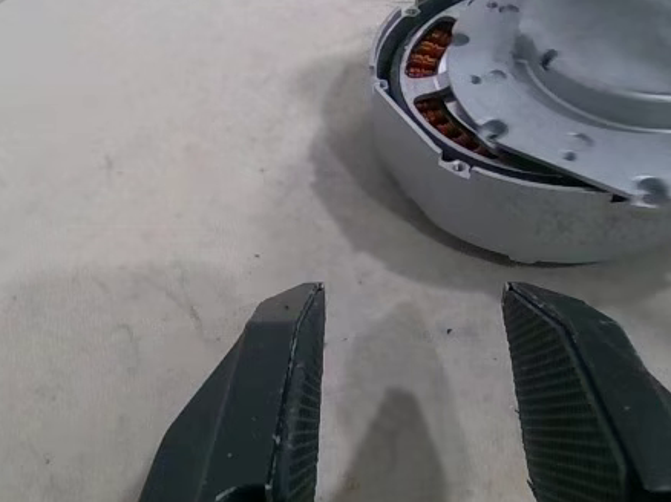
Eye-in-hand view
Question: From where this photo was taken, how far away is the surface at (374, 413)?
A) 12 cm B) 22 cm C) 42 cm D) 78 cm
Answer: A)

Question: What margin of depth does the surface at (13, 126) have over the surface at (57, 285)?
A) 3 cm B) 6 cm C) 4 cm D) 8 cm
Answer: C)

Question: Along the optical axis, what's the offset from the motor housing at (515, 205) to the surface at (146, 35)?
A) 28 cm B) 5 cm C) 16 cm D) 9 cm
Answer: D)

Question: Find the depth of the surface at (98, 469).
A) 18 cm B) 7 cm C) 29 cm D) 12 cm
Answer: D)

